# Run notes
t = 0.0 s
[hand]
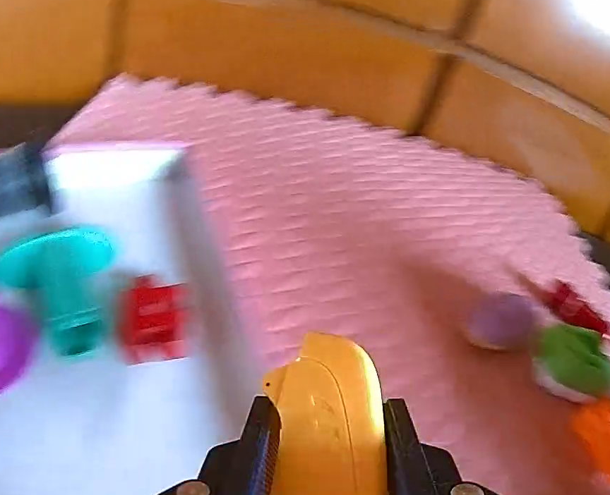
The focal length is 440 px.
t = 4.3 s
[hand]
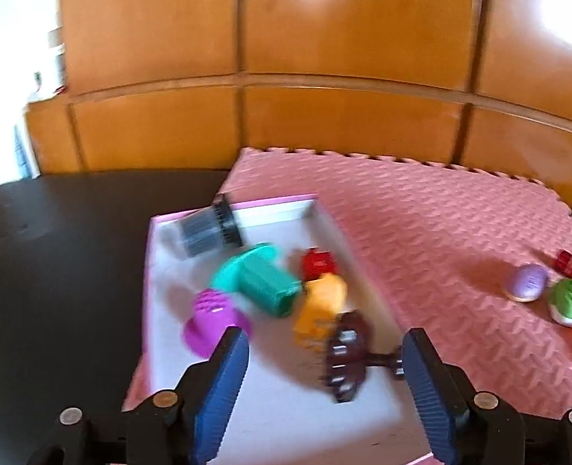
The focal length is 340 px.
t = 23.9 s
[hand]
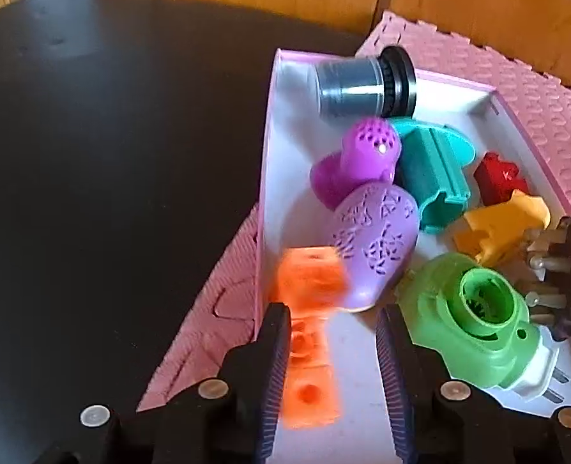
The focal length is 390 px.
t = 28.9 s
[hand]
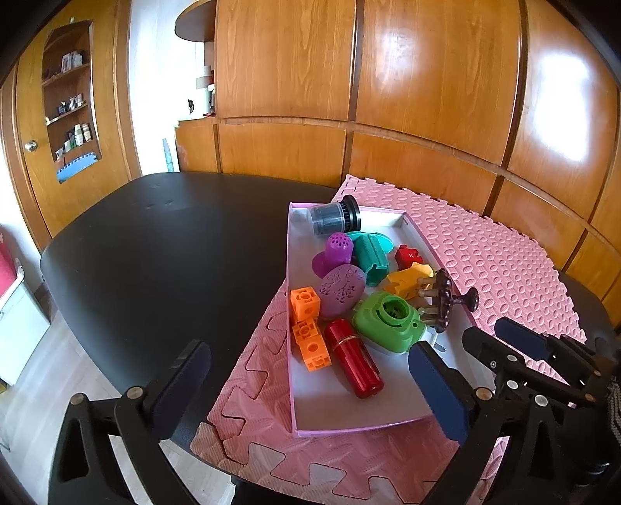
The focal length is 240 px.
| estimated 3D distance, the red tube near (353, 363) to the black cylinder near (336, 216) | 19.1 cm. |
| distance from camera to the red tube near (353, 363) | 17.3 cm. |
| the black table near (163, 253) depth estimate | 34.3 cm. |
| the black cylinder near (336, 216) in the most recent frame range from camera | 30.0 cm. |
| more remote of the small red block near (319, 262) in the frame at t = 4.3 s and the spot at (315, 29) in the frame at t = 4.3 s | The spot at (315, 29) in the frame at t = 4.3 s. |
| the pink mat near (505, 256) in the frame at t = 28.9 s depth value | 35.1 cm. |
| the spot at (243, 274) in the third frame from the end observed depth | 27.8 cm. |
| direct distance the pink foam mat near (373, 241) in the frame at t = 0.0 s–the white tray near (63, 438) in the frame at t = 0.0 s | 25.2 cm. |
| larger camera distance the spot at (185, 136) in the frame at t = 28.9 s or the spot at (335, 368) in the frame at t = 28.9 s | The spot at (185, 136) in the frame at t = 28.9 s. |
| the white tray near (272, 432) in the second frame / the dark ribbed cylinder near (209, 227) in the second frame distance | 19.1 cm. |
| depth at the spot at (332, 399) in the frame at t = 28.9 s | 16.9 cm. |
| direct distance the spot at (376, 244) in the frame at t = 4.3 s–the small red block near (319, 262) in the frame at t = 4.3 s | 9.0 cm. |
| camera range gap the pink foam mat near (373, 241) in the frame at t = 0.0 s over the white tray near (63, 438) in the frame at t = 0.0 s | 17.6 cm. |
